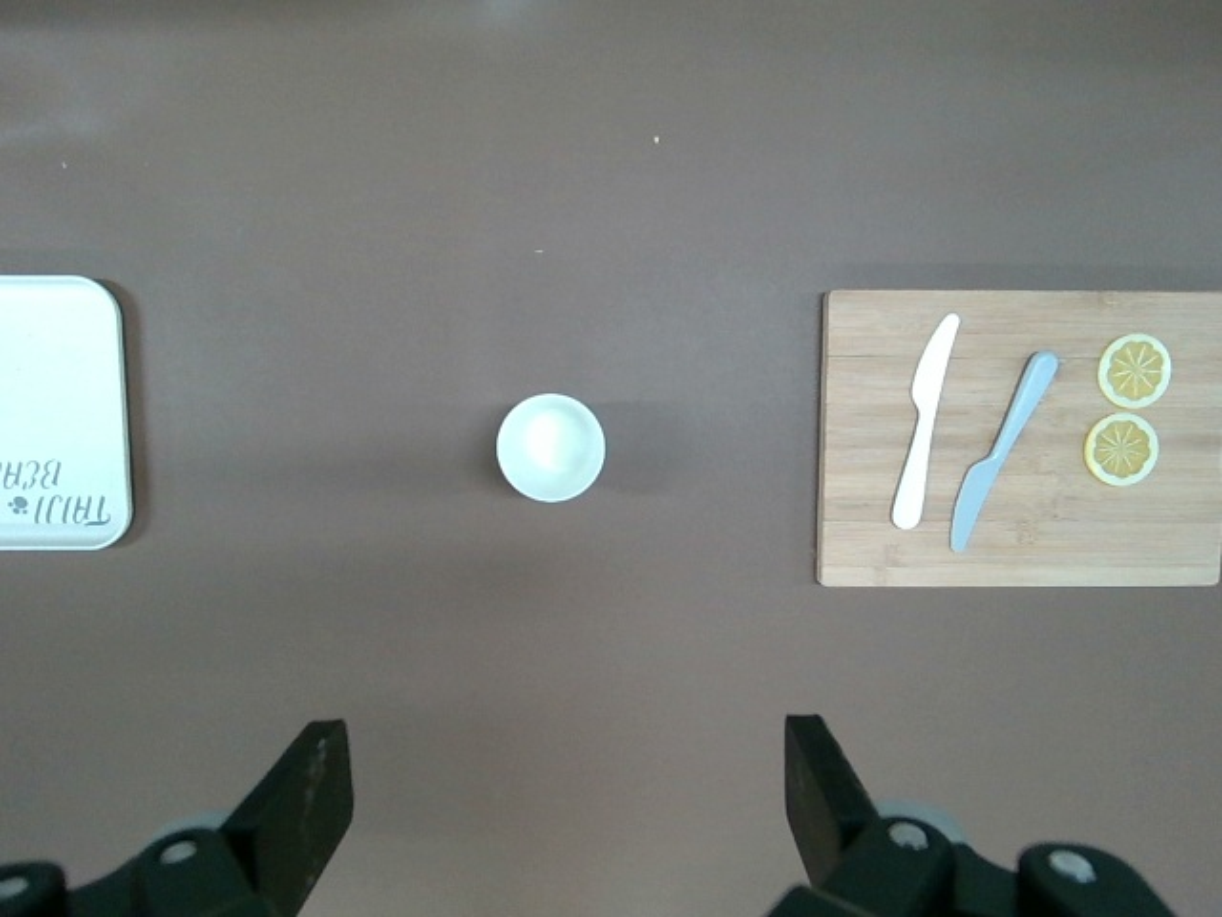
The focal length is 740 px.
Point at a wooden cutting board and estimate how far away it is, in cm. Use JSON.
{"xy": [1022, 440], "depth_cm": 58.9}
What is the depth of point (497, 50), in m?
0.576
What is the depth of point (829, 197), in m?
0.586
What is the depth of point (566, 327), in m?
0.596
